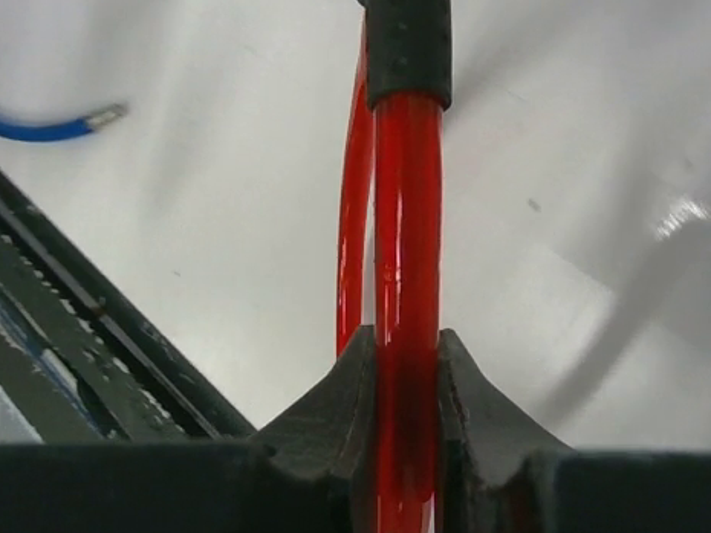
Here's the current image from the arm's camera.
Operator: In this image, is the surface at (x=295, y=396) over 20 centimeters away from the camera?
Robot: yes
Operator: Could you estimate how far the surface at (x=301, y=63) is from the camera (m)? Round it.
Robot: roughly 0.32 meters
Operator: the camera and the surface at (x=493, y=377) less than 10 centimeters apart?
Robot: no
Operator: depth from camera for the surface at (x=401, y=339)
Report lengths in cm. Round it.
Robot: roughly 11 centimeters
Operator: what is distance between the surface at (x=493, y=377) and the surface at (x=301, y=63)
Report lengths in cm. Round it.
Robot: roughly 19 centimeters
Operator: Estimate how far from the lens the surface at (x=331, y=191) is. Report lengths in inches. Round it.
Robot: roughly 12 inches
